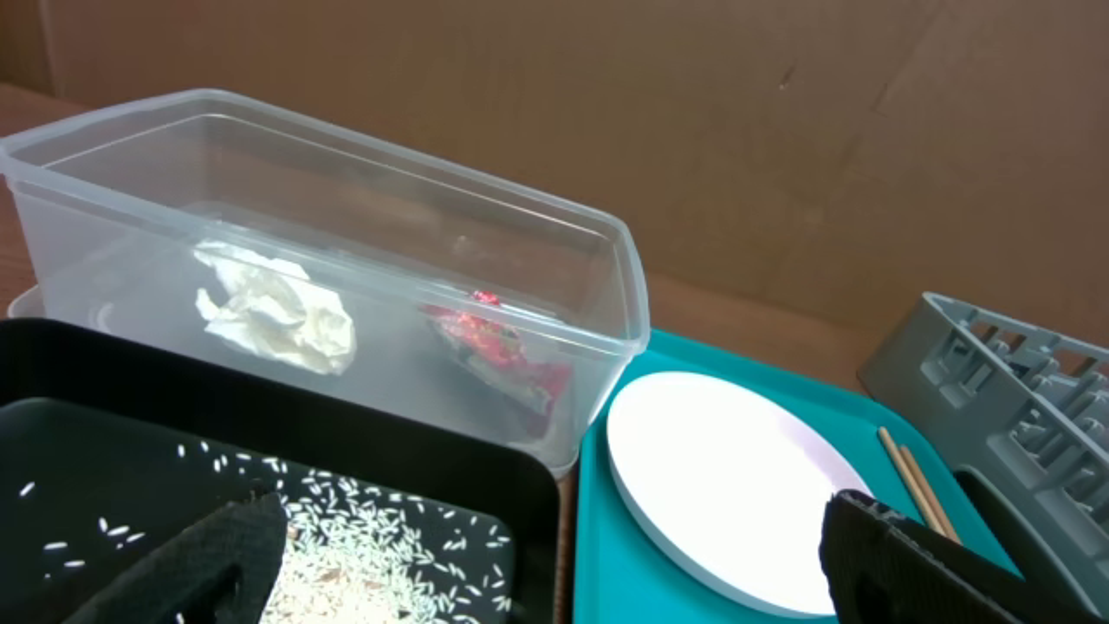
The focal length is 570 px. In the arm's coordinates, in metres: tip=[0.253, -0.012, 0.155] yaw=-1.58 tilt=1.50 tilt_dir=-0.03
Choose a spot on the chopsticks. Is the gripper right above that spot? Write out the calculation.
Chopsticks: at (910, 486)
Spot straight below the gripper: below the picture
Error right in the picture ≈ 0.339 m
Error up in the picture ≈ 0.239 m
Picture right, in the arm's axes = (cos(yaw), sin(yaw)) = (cos(-1.58), sin(-1.58)) = (-0.009, -1.000)
Picture up, in the arm's axes = (-sin(yaw), cos(yaw)) = (1.000, -0.009)
Move = error right · picture right + error up · picture up = 0.339 · (-0.009, -1.000) + 0.239 · (1.000, -0.009) = (0.236, -0.341) m
Goal = tip + move = (0.253, -0.012) + (0.236, -0.341) = (0.489, -0.353) m
Length of the move = √(0.236² + (-0.341)²) = 0.415 m
Lined up (within 0.02 m)? 0.415 ≥ 0.02, so no
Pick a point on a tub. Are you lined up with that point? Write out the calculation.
Tub: at (590, 260)
Spot straight below the gripper: below the picture
Error right in the picture ≈ 0.058 m
Error up in the picture ≈ 0.332 m
Picture right, in the arm's axes = (cos(yaw), sin(yaw)) = (cos(-1.58), sin(-1.58)) = (-0.009, -1.000)
Picture up, in the arm's axes = (-sin(yaw), cos(yaw)) = (1.000, -0.009)
Move = error right · picture right + error up · picture up = 0.058 · (-0.009, -1.000) + 0.332 · (1.000, -0.009) = (0.331, -0.061) m
Goal = tip + move = (0.253, -0.012) + (0.331, -0.061) = (0.584, -0.073) m
Length of the move = √(0.331² + (-0.061)²) = 0.337 m
Lined up (within 0.02 m)? 0.337 ≥ 0.02, so no
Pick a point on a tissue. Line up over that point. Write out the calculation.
Tissue: at (276, 311)
Spot straight below the gripper: below the picture
Error right in the picture ≈ -0.110 m
Error up in the picture ≈ 0.170 m
Picture right, in the arm's axes = (cos(yaw), sin(yaw)) = (cos(-1.58), sin(-1.58)) = (-0.009, -1.000)
Picture up, in the arm's axes = (-sin(yaw), cos(yaw)) = (1.000, -0.009)
Move = error right · picture right + error up · picture up = -0.110 · (-0.009, -1.000) + 0.170 · (1.000, -0.009) = (0.171, 0.108) m
Goal = tip + move = (0.253, -0.012) + (0.171, 0.108) = (0.424, 0.096) m
Length of the move = √(0.171² + 0.108²) = 0.202 m
Already lined up (within 0.02 m)? 0.202 ≥ 0.02, so no
